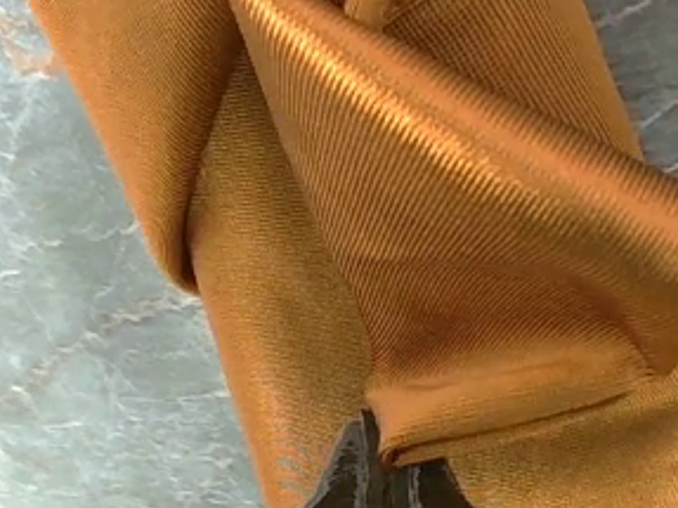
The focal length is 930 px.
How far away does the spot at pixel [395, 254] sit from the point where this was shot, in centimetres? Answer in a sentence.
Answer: The depth of the spot at pixel [395, 254] is 12.0 cm.
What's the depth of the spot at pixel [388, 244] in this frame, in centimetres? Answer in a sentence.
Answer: The camera sees the spot at pixel [388, 244] at a depth of 11.9 cm.
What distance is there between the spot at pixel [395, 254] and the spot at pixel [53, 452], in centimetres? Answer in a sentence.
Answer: The spot at pixel [395, 254] and the spot at pixel [53, 452] are 14.0 cm apart.
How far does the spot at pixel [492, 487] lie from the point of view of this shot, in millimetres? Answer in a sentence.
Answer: The spot at pixel [492, 487] is at a depth of 137 mm.
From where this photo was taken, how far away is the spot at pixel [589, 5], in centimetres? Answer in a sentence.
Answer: The distance between the lens and the spot at pixel [589, 5] is 11.5 cm.
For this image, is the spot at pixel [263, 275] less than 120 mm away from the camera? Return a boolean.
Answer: False
